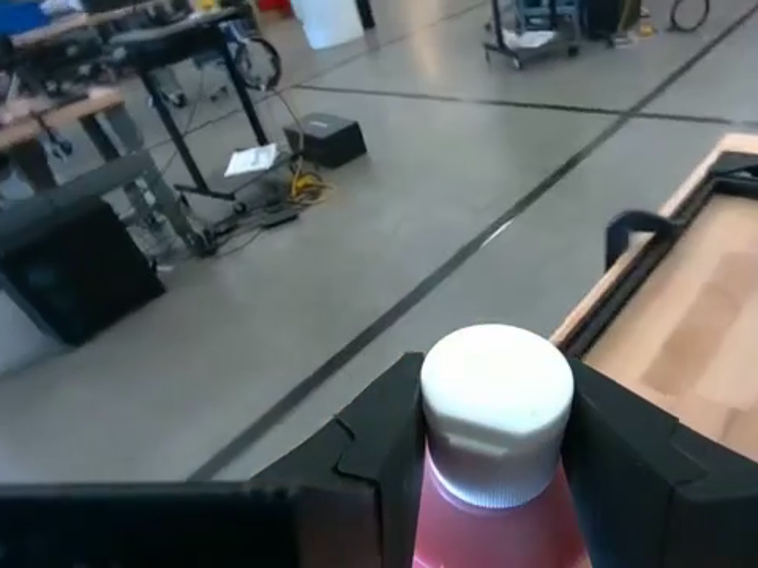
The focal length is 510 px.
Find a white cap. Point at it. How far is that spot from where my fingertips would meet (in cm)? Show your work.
Where the fingertips would meet: pixel (491, 378), depth ≈ 11.0 cm
White cap: pixel (496, 373), depth ≈ 9.2 cm
Ahead = object depth - fingertip depth = 9.2 - 11.0 = -1.8 cm
Right of the fingertips ≈ -0.1 cm
Down from the fingertips ≈ -0.4 cm
Distance = √(ahead² + right² + down²) = √((-1.8)² + (-0.1)² + (-0.4)²) = 1.8 cm
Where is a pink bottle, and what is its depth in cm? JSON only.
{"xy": [496, 515], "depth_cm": 9.7}
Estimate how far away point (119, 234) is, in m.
2.167
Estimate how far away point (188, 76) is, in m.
4.813
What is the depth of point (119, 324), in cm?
226.1
